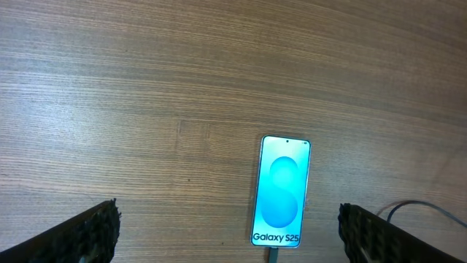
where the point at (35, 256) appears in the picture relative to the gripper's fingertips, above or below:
below
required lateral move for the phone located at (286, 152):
right
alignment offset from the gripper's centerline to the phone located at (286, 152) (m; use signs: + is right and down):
0.070, 0.092
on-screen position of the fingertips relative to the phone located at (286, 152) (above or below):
below
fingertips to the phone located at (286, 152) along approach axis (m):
0.202
